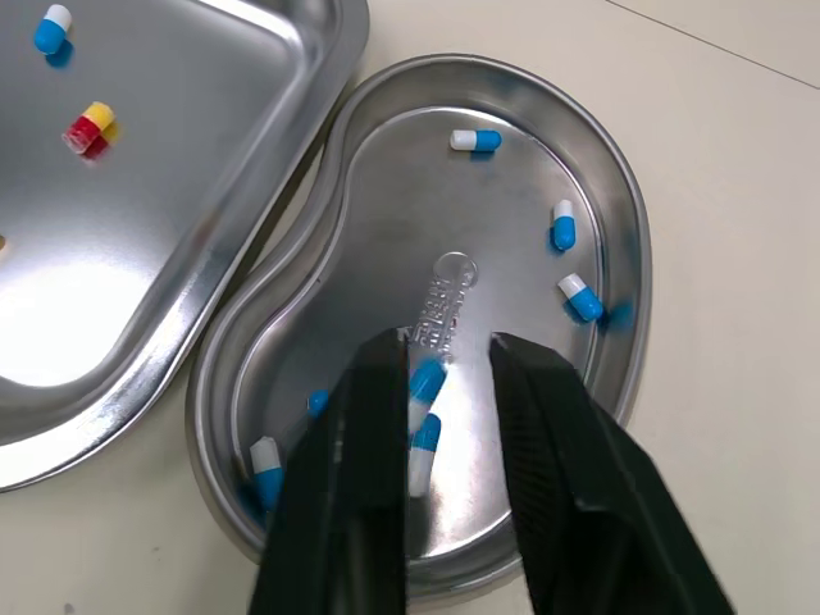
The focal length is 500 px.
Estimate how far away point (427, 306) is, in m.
0.173
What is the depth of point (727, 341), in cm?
18.8
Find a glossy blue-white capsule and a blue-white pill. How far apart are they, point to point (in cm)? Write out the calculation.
Glossy blue-white capsule: at (463, 140), depth: about 19.0 cm
Blue-white pill: at (579, 294), depth: about 17.2 cm
Difference in the image plane: about 7.0 cm
Depth difference = 19.0 - 17.2 = 1.8 cm
Total distance = sqrt(difference in the image plane^2 + depth difference^2) = sqrt(7.0^2 + 1.8^2) = 7.2 cm
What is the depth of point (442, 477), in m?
0.153
